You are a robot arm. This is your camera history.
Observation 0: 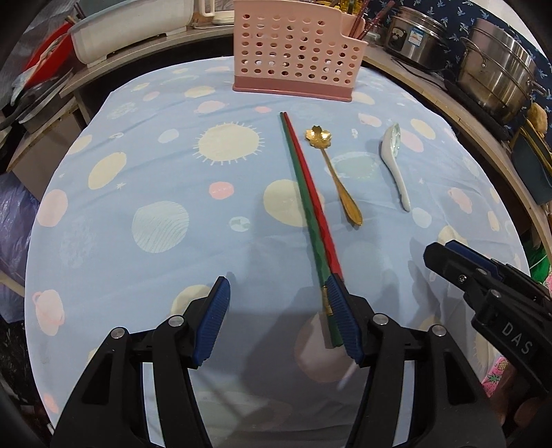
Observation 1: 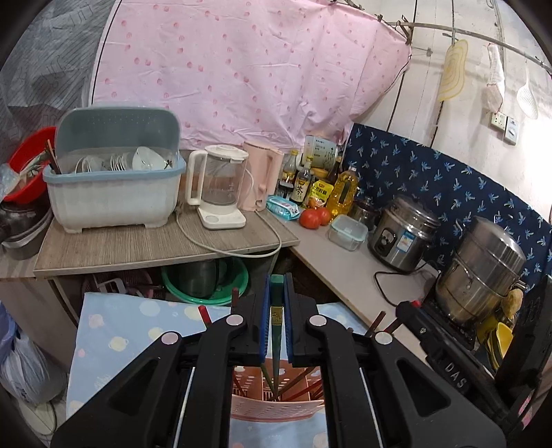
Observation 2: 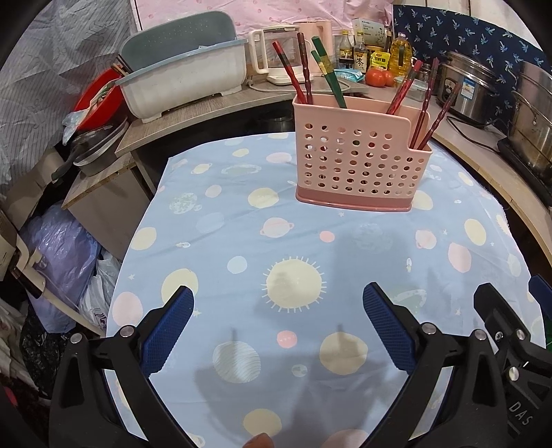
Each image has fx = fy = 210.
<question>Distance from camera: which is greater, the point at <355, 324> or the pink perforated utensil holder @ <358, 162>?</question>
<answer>The pink perforated utensil holder @ <358, 162> is the farther one.</answer>
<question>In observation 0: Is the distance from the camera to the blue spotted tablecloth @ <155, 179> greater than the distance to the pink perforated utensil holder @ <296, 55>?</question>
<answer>No.</answer>
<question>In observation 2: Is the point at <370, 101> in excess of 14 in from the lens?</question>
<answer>No.</answer>
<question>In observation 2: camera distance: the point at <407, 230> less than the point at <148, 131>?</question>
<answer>Yes.</answer>
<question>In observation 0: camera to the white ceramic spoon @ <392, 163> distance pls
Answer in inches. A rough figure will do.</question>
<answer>8 in, roughly.</answer>
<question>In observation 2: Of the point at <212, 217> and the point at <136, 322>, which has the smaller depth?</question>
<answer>The point at <136, 322>, I think.</answer>
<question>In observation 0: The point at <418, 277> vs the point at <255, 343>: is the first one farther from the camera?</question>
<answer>Yes.</answer>
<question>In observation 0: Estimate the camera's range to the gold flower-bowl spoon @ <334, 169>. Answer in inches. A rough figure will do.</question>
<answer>I'd say 7 in.</answer>
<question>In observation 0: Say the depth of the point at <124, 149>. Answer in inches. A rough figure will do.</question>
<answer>7 in from the camera.</answer>
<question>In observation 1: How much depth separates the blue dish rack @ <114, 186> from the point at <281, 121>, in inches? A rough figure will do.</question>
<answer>Approximately 19 in.</answer>
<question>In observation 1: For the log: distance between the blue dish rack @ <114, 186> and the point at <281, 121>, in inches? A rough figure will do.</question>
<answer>Straight line: 28 in.</answer>
